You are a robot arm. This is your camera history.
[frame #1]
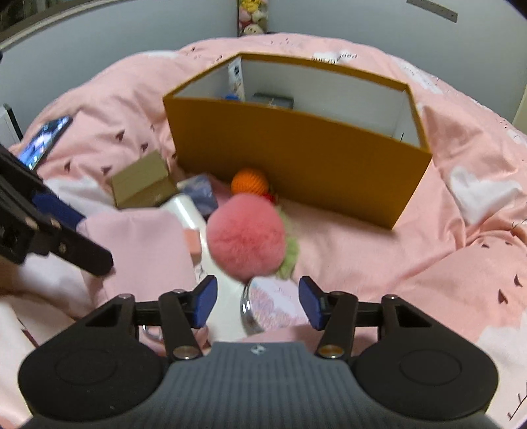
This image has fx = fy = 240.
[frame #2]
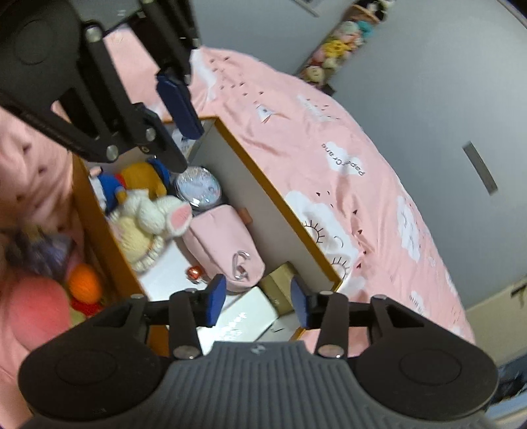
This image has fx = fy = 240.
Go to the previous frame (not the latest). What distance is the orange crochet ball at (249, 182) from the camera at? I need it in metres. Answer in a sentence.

The scene depth at the orange crochet ball at (249, 182) is 0.255 m.

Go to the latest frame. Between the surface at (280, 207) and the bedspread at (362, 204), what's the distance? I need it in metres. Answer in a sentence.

The 3D distance between the surface at (280, 207) and the bedspread at (362, 204) comes to 0.355 m.

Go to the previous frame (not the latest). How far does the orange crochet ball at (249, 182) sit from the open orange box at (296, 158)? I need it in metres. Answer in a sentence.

The real-world distance between the open orange box at (296, 158) and the orange crochet ball at (249, 182) is approximately 0.055 m.

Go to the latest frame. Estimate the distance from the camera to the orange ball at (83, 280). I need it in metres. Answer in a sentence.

The orange ball at (83, 280) appears at a camera distance of 0.194 m.

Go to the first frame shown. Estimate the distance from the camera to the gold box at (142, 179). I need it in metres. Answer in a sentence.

The estimated depth of the gold box at (142, 179) from the camera is 0.212 m.

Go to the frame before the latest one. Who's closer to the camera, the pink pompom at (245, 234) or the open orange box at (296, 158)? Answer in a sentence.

Between the pink pompom at (245, 234) and the open orange box at (296, 158), the one more in the foreground is the pink pompom.

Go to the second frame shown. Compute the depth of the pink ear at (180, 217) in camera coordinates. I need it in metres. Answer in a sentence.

The camera is separated from the pink ear at (180, 217) by 0.278 m.

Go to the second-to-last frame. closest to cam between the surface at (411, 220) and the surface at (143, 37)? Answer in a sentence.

Looking at the surface at (411, 220) and the surface at (143, 37), what sits nearer the lens is the surface at (411, 220).

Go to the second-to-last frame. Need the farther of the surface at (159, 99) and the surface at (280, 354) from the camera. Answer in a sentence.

Between the surface at (159, 99) and the surface at (280, 354), the greater distance from the camera belongs to the surface at (159, 99).

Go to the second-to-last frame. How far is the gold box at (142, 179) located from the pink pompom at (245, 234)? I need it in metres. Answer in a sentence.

From the gold box at (142, 179) to the pink pompom at (245, 234) it is 0.112 m.

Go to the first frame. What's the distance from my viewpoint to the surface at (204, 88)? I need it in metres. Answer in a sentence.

From the lens, the surface at (204, 88) is about 0.294 m away.

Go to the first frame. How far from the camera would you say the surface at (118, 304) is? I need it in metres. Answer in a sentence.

Looking through the camera, the surface at (118, 304) is about 0.075 m away.

